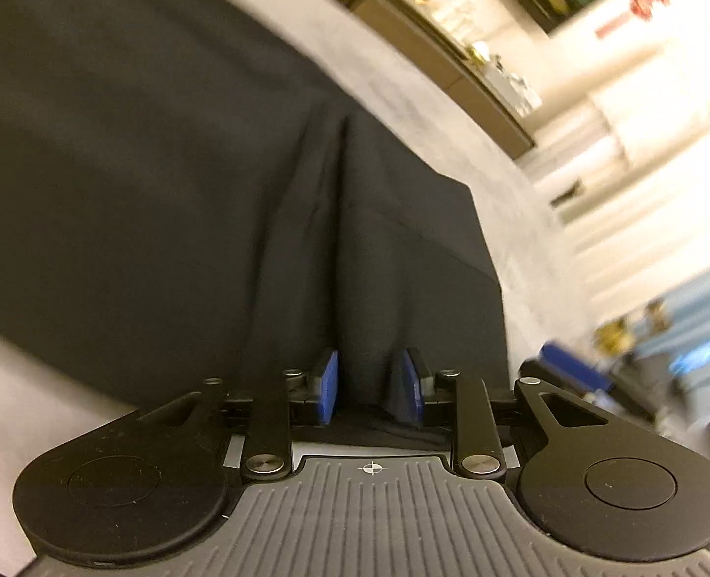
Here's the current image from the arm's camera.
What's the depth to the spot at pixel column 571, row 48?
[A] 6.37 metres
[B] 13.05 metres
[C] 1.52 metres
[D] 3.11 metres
[C]

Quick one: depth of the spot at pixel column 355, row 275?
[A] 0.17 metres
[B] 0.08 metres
[A]

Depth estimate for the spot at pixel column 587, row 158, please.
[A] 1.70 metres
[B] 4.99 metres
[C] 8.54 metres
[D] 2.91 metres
[A]

